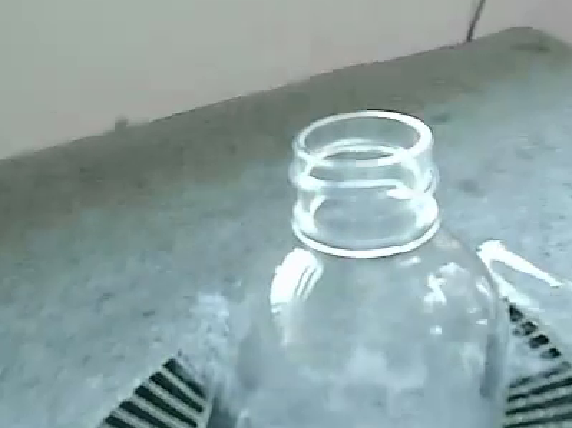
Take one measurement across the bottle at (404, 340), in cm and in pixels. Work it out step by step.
Real size ≈ 4.3 cm
Opposite edges: (251, 340), (506, 340)
Size in the image = 506 − 251 = 255 px
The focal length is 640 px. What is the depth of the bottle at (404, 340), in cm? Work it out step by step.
Distance from the camera = focal length × real size ÷ size in the image = 640 × 4.3 ÷ 255 = 10.8 cm
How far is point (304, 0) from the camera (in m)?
0.55
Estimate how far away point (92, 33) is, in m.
0.46
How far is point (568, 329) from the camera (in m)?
0.32
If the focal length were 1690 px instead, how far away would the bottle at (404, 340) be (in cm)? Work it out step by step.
Distance from the camera = focal length × real size ÷ size in the image = 1690 × 4.3 ÷ 255 = 28.5 cm
